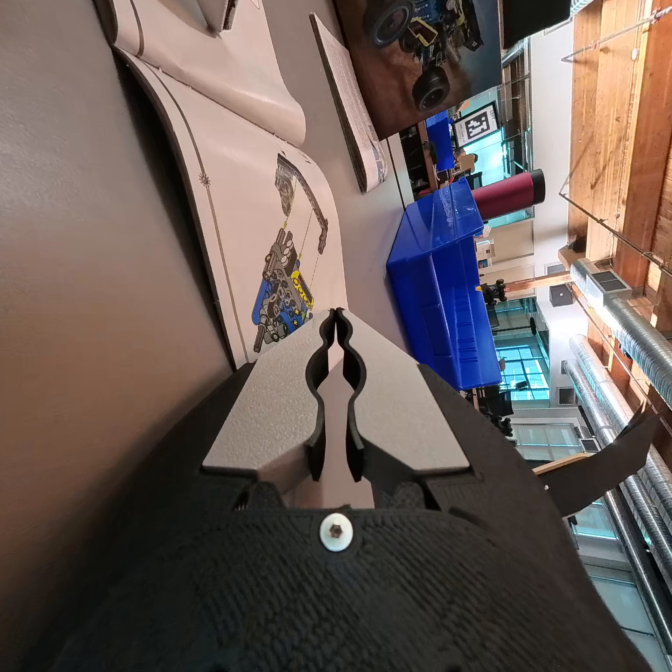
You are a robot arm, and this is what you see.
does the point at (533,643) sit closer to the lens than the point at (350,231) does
yes
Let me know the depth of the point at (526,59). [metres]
Close to 4.768 metres.
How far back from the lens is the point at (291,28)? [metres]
About 0.191 metres from the camera.
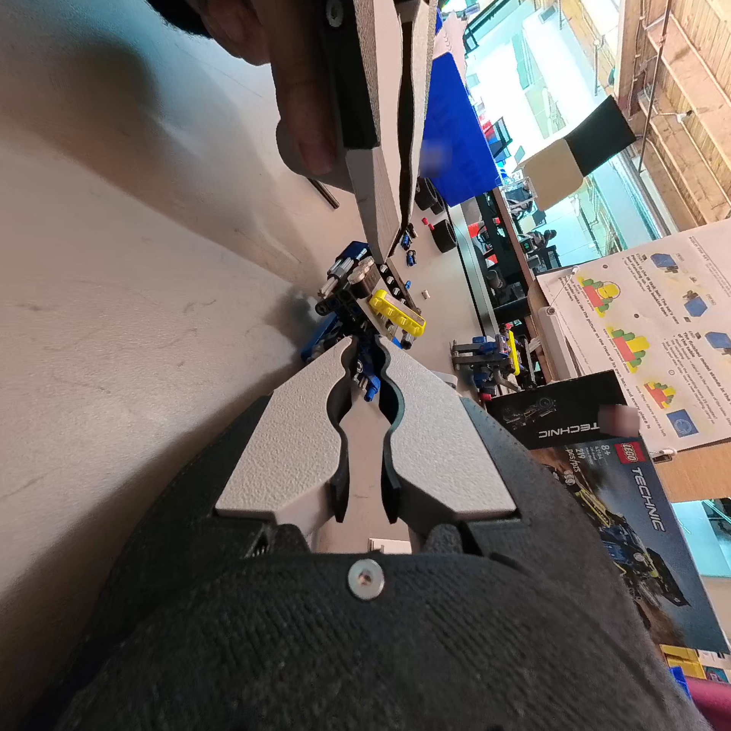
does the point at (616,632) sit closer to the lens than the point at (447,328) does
yes
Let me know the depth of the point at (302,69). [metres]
Close to 0.110 metres.
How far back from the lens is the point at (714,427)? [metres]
About 0.383 metres from the camera.
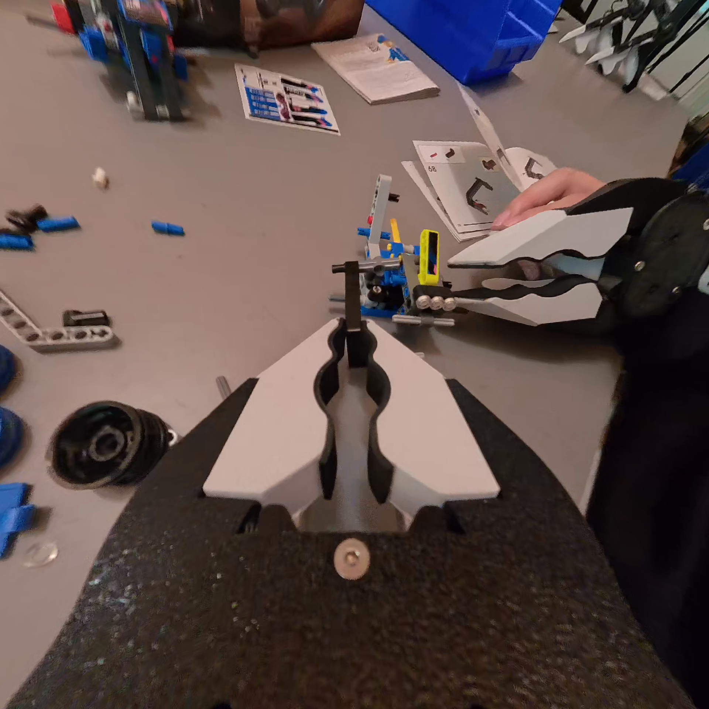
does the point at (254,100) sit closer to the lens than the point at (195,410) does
no
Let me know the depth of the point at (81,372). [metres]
Close to 0.134 metres.
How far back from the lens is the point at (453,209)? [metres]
About 0.278 metres from the camera.
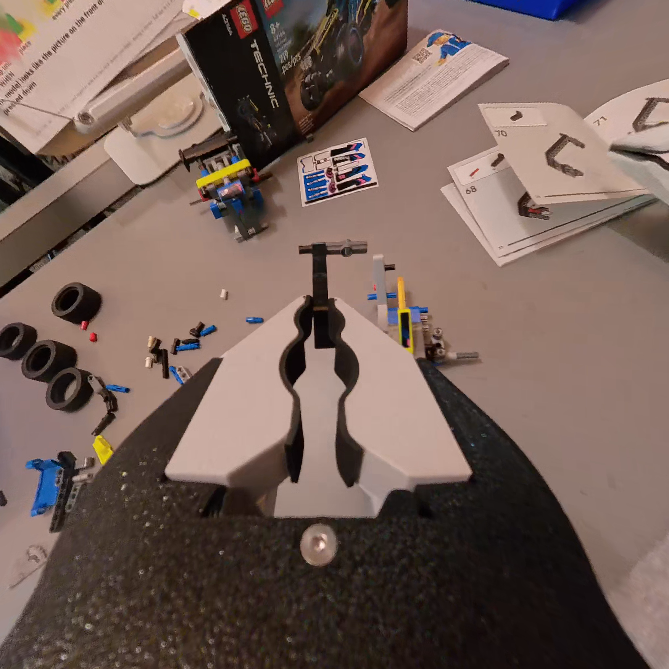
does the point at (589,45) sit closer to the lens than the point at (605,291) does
no
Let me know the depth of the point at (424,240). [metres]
Close to 0.293 metres.
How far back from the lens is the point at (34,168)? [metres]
About 0.614 metres from the camera.
